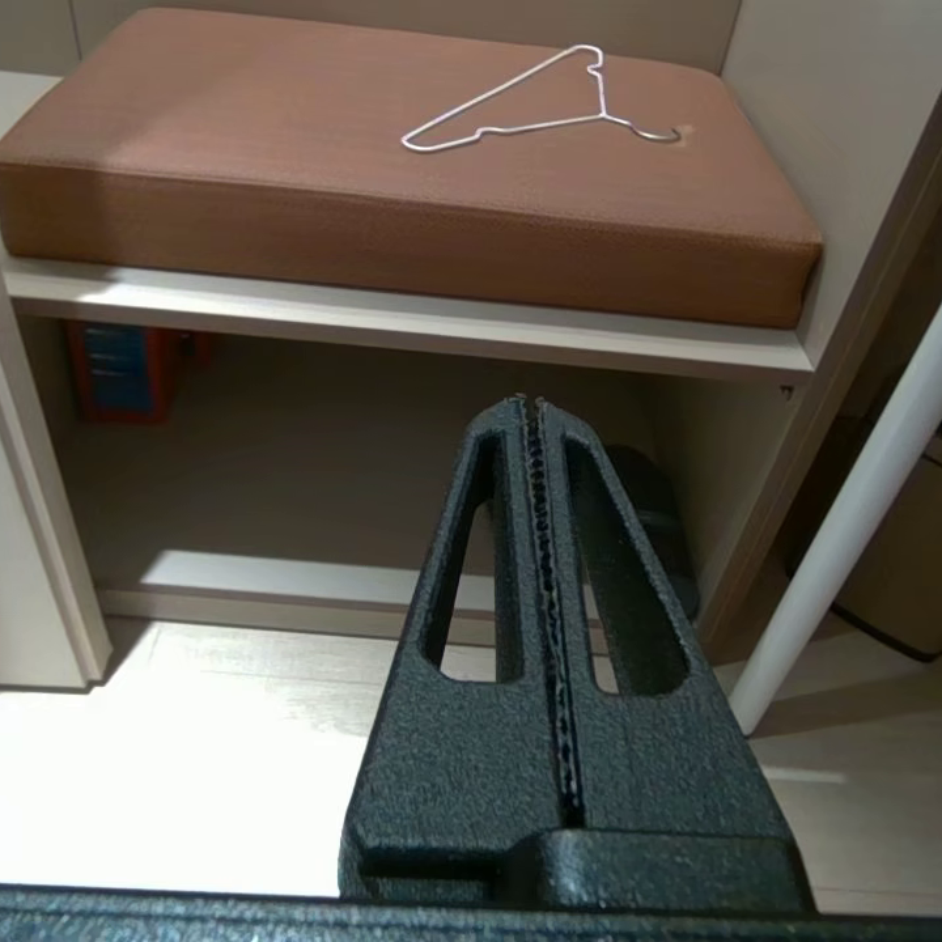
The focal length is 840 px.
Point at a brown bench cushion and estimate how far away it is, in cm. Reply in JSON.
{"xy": [206, 158], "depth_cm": 67.2}
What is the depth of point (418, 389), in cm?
117.8
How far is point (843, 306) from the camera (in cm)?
64.1
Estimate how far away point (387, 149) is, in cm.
71.2
